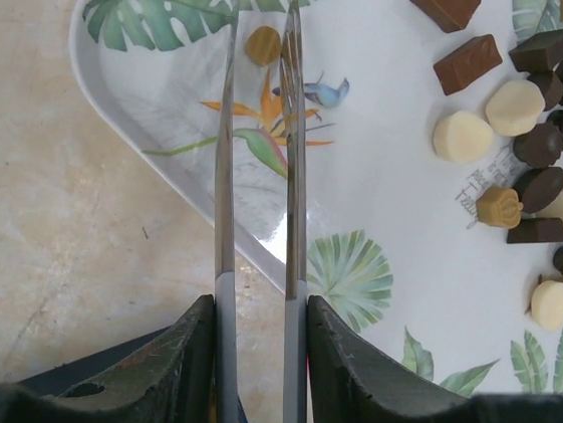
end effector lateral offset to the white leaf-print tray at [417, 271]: 10 centimetres to the right
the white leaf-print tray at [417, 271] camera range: 29 centimetres
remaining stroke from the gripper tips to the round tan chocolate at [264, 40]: 15 centimetres
